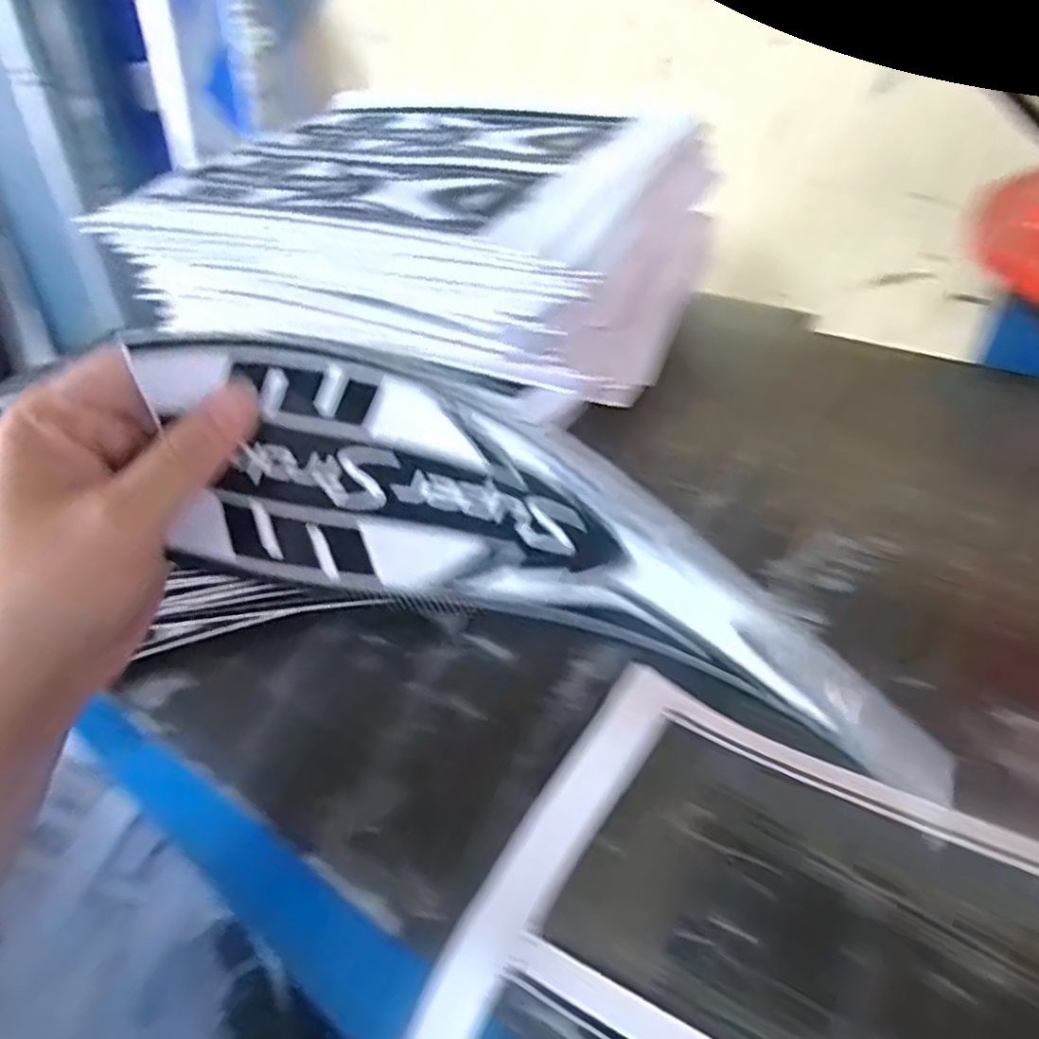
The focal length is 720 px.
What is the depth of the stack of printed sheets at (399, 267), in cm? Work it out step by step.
Opposite edges: (79, 225), (707, 255)
Actual span ≈ 44.7 cm
Span in the image = √((707 - 79)² + (255 - 225)²) = 629 px
Depth = focal length · actual span / span in the image = 720 · 44.7 / 629 = 51.2 cm
